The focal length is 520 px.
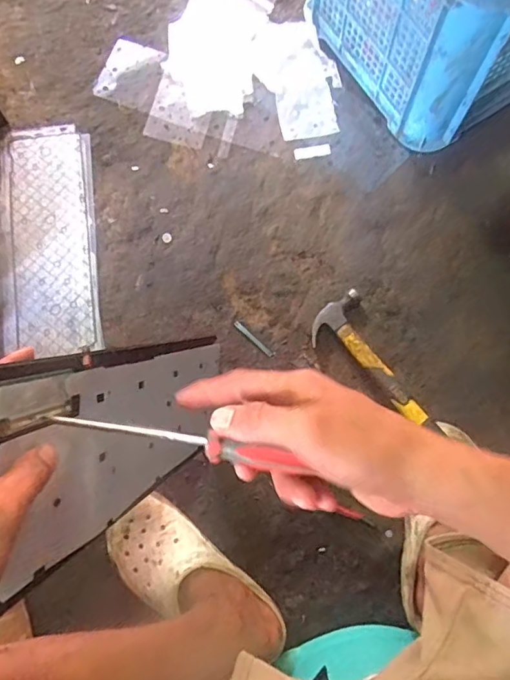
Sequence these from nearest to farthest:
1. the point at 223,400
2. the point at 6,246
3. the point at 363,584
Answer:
the point at 223,400 < the point at 363,584 < the point at 6,246

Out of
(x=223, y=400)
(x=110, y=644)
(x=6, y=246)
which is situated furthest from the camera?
(x=6, y=246)

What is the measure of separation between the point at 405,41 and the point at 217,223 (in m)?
0.345

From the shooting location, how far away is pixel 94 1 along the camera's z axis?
0.836m

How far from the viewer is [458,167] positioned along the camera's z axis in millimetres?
781

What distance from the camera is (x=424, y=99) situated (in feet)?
2.287

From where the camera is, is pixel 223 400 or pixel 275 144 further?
pixel 275 144

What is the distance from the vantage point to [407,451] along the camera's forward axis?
262mm

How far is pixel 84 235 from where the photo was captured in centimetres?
77.5

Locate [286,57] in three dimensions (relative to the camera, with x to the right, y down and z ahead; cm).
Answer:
(5.1, -45.2, 82.8)

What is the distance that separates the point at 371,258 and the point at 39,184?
0.514 metres

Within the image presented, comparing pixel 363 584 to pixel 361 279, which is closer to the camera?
pixel 363 584

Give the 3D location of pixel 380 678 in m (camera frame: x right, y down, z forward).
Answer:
(0.106, 0.285, 0.437)

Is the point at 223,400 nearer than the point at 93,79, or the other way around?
the point at 223,400

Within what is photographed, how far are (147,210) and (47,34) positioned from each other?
0.338 meters

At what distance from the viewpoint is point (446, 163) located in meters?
0.782

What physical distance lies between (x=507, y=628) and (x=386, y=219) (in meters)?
0.559

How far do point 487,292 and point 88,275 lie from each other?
1.933ft

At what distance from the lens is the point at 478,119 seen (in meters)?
0.761

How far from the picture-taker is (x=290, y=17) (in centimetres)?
83.3

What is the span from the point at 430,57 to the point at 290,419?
1.842 feet

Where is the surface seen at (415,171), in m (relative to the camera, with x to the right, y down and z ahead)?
(0.244, -0.257, 0.788)

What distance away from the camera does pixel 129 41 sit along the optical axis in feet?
2.704
